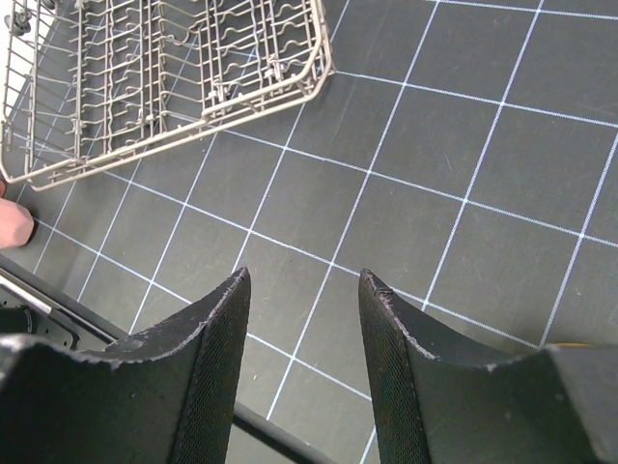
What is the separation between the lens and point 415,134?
15.99 inches

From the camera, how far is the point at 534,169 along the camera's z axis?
361 mm

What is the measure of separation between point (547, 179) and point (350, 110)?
0.217 metres

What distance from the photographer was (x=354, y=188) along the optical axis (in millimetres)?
417

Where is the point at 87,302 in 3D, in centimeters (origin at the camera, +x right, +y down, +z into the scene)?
(-30.6, 9.6, 51.4)

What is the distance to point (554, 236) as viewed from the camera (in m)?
0.344

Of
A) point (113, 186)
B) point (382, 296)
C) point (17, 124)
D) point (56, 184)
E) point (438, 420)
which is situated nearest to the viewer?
point (438, 420)

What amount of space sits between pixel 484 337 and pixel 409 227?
12.5 cm

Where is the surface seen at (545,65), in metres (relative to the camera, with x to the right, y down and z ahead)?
(0.236, -0.167, 0.376)

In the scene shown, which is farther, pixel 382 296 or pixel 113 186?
pixel 113 186

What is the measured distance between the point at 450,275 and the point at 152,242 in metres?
0.369

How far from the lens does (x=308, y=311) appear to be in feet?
1.338

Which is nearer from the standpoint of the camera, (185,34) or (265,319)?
(265,319)

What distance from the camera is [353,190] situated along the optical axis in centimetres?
41.7

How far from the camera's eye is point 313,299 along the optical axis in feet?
1.341

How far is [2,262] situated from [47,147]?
0.194 metres

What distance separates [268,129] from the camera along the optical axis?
47.0cm

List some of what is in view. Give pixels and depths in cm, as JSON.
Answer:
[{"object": "rack", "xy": [174, 78], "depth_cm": 53.2}]
